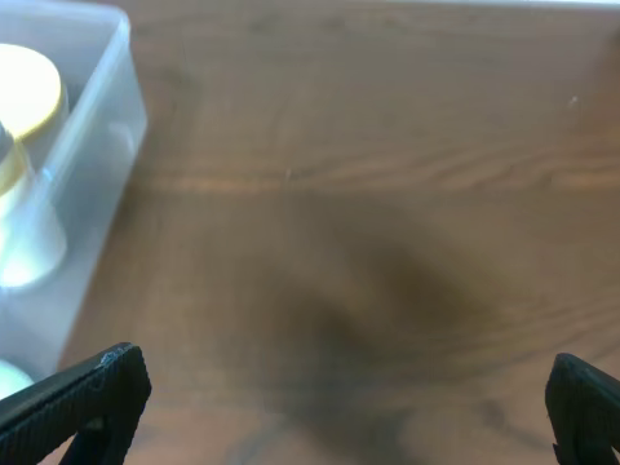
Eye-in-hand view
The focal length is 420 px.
[INFO] the container @ (87, 129) depth value: 0.275m
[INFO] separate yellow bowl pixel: Not in this picture
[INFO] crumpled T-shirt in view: No
[INFO] straight-line distance the spot at (481, 284) to the spot at (587, 265): 0.096m
[INFO] the spot at (191, 204) distance to camera: 0.347m
